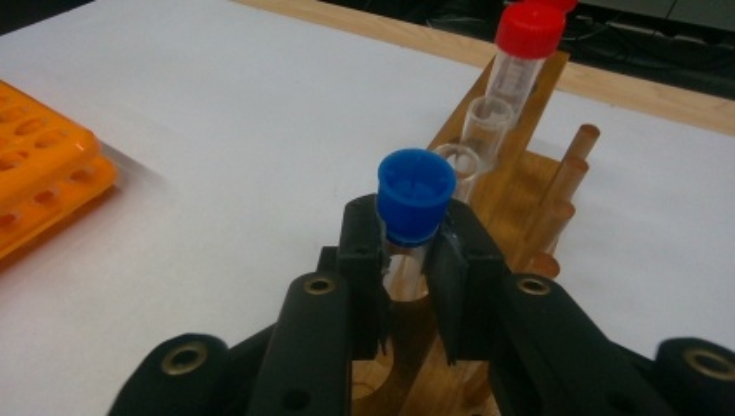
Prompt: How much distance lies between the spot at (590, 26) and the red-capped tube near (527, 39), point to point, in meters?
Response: Roughly 2.067 m.

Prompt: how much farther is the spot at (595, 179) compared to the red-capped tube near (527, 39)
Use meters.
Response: Roughly 0.134 m.

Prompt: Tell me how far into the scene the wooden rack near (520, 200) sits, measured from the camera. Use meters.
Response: Roughly 0.225 m.

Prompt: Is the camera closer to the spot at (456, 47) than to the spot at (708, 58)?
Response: Yes.

